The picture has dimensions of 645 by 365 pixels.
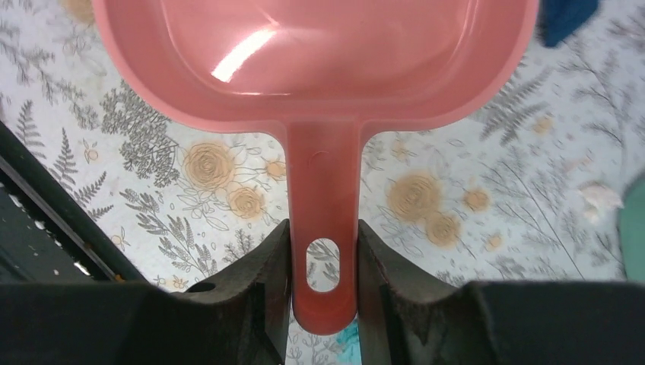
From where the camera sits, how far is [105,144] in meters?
0.258

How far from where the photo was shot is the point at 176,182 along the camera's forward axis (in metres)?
0.269

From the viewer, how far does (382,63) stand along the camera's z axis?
13.5cm

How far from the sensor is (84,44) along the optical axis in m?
0.240

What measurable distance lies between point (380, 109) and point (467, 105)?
29mm

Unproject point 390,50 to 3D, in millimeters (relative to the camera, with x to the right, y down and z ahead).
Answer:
(26, -55, 133)

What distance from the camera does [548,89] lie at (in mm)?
266

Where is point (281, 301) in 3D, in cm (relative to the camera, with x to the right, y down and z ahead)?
(-1.2, 3.2, 9.2)

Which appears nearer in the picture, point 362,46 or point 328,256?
point 362,46

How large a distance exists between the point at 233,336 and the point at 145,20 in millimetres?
113

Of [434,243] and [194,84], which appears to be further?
[434,243]

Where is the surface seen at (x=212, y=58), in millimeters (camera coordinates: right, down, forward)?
(-46, -52, 132)

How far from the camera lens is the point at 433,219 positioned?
0.289m

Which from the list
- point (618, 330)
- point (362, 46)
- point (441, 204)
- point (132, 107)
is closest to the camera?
point (618, 330)

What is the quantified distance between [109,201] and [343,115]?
24.5 cm

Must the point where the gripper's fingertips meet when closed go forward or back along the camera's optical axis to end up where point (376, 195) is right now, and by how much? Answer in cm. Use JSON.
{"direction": "forward", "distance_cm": 13.1}

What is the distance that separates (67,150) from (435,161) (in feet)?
0.976

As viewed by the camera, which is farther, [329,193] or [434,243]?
[434,243]

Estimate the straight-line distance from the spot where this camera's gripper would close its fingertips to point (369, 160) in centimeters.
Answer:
13.5

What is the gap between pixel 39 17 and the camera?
23.4cm

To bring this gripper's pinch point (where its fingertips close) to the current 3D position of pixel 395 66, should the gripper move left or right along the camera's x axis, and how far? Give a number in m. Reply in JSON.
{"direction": "right", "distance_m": 0.029}

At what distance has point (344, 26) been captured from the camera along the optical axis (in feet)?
0.429

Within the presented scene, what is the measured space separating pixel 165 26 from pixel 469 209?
0.862ft

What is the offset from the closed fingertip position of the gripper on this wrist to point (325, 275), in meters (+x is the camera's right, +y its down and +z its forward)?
(0.001, 0.062, 0.147)

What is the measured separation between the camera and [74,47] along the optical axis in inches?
9.44

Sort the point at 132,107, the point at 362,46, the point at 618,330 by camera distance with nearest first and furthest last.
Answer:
1. the point at 618,330
2. the point at 362,46
3. the point at 132,107

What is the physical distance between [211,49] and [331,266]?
21.3 centimetres
